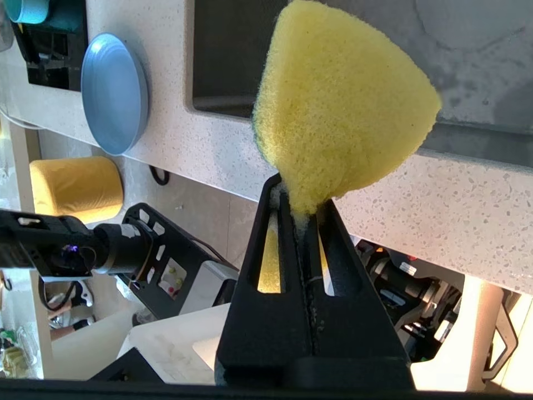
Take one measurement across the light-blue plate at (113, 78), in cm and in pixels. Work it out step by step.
Physical size ≈ 19.4 cm
Opposite edges: (112, 34), (116, 155)
Size in the image = √((116 − 112)² + (155 − 34)²) = 121 px
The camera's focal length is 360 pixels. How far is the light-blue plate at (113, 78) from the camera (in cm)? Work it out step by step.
Depth = focal length × physical size / size in the image = 360 × 19.4 / 121 = 57.7 cm
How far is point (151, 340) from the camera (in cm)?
32.5
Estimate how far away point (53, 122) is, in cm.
84.3
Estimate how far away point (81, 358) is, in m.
1.668
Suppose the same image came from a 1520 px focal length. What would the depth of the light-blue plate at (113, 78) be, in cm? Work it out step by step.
Depth = focal length × physical size / size in the image = 1520 × 19.4 / 121 = 243.7 cm
